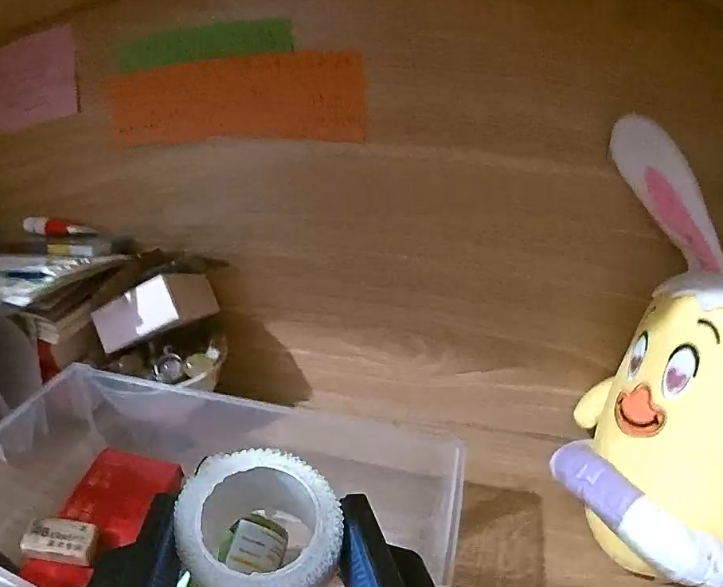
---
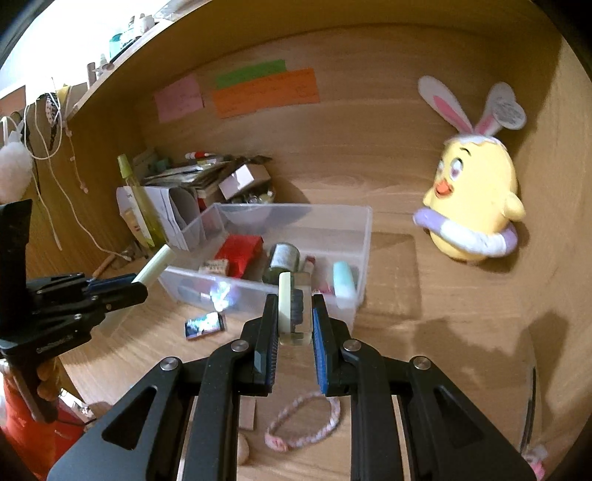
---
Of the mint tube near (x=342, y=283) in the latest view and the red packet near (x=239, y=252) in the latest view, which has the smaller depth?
The mint tube
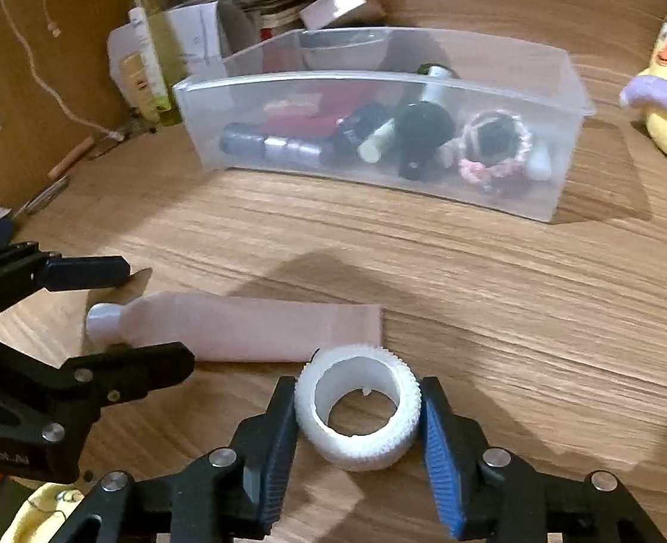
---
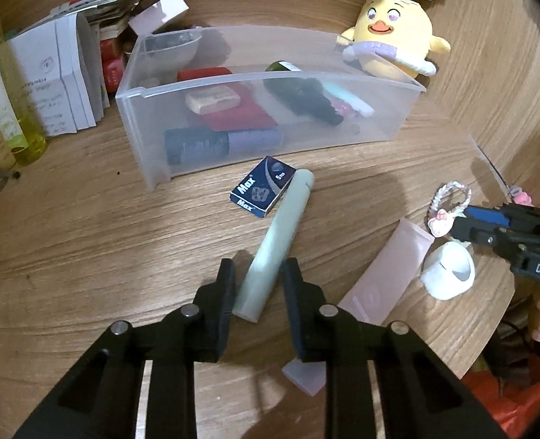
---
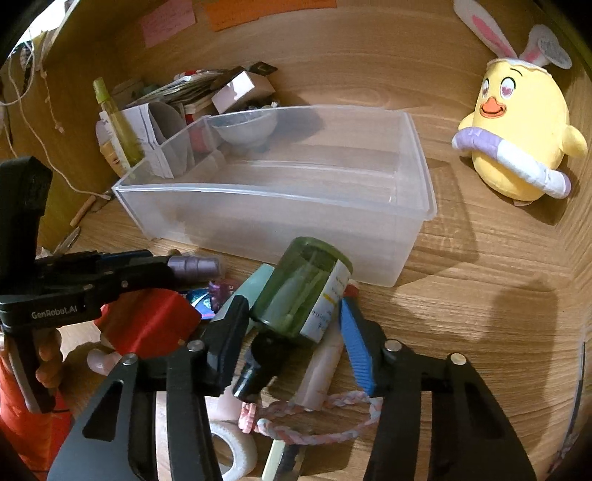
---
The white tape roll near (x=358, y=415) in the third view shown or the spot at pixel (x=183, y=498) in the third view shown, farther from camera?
The white tape roll near (x=358, y=415) in the third view shown
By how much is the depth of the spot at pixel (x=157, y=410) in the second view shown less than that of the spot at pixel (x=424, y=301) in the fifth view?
93 millimetres
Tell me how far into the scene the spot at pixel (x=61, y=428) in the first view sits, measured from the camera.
268 millimetres
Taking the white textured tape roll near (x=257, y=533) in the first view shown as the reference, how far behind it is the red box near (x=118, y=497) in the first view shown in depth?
36 millimetres
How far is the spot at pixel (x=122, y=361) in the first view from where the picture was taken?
318 millimetres
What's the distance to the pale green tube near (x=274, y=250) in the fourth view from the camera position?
129 millimetres
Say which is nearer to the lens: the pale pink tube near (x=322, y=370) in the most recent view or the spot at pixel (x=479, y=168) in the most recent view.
The pale pink tube near (x=322, y=370) in the most recent view
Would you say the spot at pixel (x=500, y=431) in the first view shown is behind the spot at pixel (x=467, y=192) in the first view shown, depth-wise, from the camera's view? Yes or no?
Yes
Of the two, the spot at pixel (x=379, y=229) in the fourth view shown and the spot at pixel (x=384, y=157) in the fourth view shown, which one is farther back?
The spot at pixel (x=384, y=157) in the fourth view shown
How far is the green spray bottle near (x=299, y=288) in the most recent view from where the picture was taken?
103 millimetres
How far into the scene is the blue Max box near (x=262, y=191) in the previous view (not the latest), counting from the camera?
155 millimetres
